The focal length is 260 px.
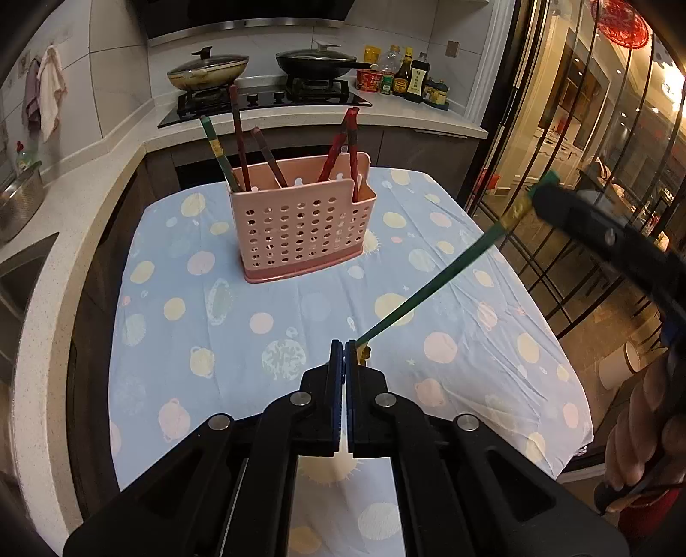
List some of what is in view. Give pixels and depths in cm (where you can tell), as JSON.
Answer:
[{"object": "long slant", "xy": [429, 291]}, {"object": "basket", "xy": [301, 226], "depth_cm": 30.6}]

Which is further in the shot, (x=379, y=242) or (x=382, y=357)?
(x=379, y=242)

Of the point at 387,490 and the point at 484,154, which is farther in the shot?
the point at 484,154

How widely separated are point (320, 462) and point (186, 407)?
157 millimetres

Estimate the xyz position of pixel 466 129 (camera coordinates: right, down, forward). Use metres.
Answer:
(0.511, -0.619, 0.883)

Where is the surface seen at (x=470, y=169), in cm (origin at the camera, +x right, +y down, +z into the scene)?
(62.2, -53.5, 110.5)

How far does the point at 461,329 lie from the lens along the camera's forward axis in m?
0.343

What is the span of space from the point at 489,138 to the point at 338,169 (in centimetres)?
105.8

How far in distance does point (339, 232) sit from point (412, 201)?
0.253 m

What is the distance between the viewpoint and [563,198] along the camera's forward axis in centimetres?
8.0

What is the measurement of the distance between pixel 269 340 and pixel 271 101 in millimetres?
841

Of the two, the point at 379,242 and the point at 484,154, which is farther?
the point at 484,154

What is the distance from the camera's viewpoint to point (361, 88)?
102.0 cm

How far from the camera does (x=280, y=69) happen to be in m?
0.945

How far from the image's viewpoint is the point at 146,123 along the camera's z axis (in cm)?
64.3

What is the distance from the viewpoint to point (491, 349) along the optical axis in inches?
12.89

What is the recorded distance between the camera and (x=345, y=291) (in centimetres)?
36.1

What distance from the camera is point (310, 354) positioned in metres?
0.296
